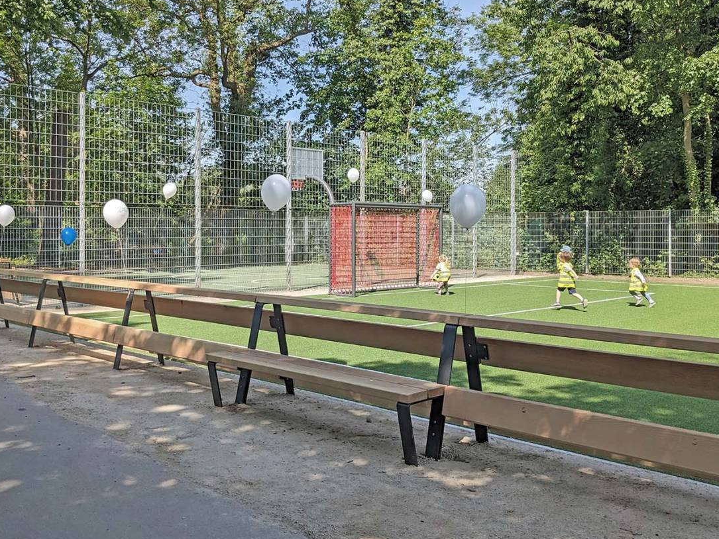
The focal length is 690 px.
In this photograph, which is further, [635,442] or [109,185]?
[109,185]

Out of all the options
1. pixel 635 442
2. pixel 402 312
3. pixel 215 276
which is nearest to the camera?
pixel 635 442

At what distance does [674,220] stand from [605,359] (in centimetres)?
2235

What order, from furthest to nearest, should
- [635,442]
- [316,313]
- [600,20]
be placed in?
[600,20] → [316,313] → [635,442]

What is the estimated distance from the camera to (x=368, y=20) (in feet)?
120

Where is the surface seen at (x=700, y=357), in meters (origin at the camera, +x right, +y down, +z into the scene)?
(4.16, 1.07, 8.60)

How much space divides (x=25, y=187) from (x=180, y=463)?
11777 mm

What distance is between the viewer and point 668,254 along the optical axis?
2455 centimetres

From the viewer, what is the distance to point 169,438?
4.95 meters

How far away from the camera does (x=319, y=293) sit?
17.8 meters

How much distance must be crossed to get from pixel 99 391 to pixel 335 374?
2.79 metres

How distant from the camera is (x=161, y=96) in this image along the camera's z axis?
32.3m

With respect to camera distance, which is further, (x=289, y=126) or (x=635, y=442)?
(x=289, y=126)

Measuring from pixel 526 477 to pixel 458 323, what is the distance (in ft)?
3.44

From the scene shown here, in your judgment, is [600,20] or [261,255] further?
[600,20]

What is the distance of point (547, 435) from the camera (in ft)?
12.8

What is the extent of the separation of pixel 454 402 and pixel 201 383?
3.27 meters

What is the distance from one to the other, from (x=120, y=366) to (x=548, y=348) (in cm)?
497

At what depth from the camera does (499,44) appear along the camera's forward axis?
37.5m

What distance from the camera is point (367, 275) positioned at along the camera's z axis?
18.6 metres

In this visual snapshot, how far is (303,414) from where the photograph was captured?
567 centimetres

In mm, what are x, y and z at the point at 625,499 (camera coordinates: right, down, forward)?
(1471, 1274, 3882)

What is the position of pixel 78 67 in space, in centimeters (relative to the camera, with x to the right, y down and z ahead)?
(-1362, -978, 3294)
